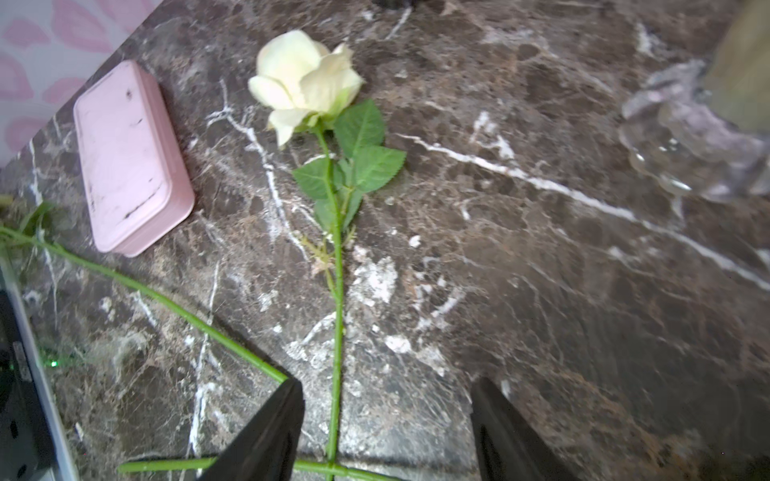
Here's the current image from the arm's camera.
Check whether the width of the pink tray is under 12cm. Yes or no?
Yes
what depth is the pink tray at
23.6cm
